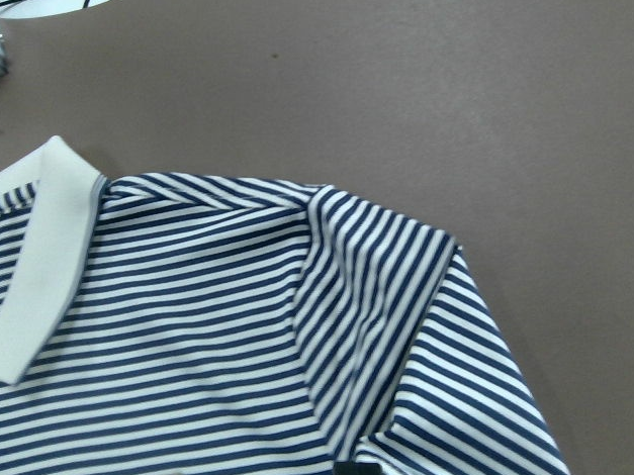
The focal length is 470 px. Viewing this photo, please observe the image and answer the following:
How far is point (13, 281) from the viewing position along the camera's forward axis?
0.798 feet

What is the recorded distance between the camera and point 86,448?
21.9cm

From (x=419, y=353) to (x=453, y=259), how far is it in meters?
0.040

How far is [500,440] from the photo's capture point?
0.516 feet

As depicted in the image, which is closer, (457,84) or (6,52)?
(457,84)

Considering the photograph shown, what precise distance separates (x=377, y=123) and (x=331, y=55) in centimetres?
4.7

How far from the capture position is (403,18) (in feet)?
0.782

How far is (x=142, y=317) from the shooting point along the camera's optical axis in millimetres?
224

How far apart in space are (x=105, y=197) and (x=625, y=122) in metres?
0.249

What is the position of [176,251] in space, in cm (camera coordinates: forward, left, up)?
(23.2, 7.0, -0.7)

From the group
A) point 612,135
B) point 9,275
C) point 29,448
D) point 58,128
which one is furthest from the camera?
point 58,128

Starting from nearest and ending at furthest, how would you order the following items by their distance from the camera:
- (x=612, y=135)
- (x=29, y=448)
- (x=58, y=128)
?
(x=612, y=135) < (x=29, y=448) < (x=58, y=128)

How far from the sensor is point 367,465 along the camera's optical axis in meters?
0.147

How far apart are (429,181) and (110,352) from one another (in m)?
0.173

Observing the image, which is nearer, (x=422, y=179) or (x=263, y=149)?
(x=422, y=179)

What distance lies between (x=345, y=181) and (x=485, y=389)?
4.37 inches

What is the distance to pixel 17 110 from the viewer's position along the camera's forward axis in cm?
27.8

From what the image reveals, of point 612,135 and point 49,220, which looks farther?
point 49,220

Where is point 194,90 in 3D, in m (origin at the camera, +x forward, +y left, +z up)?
(0.255, 0.067, 0.080)

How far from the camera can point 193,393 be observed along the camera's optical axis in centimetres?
21.3

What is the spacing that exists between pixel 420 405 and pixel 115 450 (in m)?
0.143

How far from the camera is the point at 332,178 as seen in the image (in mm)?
227

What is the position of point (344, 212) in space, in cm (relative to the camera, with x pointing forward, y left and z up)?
(20.6, -1.2, 1.1)
